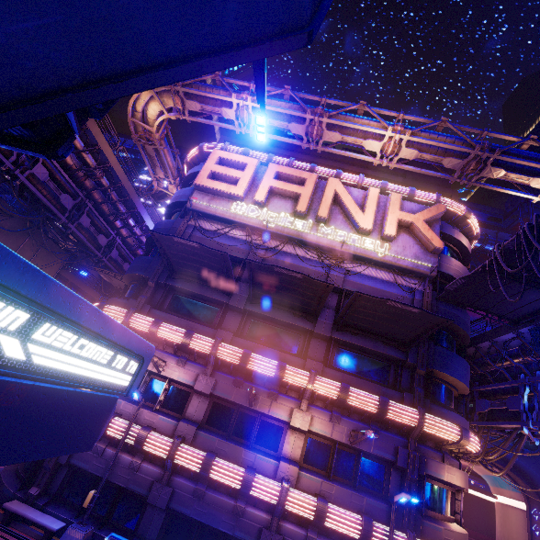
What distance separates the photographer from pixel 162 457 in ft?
43.4

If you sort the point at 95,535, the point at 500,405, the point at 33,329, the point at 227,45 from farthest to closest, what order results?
the point at 500,405 > the point at 95,535 > the point at 227,45 > the point at 33,329

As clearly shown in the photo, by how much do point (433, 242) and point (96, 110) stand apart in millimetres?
17375

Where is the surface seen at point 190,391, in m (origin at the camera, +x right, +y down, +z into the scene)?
(-4.11, 6.27, 15.23)

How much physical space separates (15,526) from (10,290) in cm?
1598

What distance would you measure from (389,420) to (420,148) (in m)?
16.0

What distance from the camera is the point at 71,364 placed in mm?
3404

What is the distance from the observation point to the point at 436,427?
1357 cm

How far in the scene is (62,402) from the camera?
11.1 feet

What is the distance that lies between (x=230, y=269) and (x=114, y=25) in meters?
12.7

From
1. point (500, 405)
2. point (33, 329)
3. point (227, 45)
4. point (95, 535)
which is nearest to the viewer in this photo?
point (33, 329)

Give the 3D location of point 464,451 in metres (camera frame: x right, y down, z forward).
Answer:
(9.23, 8.61, 14.25)

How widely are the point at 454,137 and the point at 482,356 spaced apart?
13.8m

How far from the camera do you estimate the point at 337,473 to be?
1393cm

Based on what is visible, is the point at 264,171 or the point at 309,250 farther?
the point at 264,171

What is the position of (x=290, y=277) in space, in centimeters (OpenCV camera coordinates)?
(94, 34, 1352)

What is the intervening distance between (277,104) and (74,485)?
2331cm

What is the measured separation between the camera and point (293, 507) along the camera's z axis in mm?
12129

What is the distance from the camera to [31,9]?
220 centimetres

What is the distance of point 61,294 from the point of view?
2.90 m

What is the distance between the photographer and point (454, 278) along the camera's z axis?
1821 cm

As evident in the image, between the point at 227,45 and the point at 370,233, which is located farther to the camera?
the point at 370,233

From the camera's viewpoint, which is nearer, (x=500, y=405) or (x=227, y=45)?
(x=227, y=45)
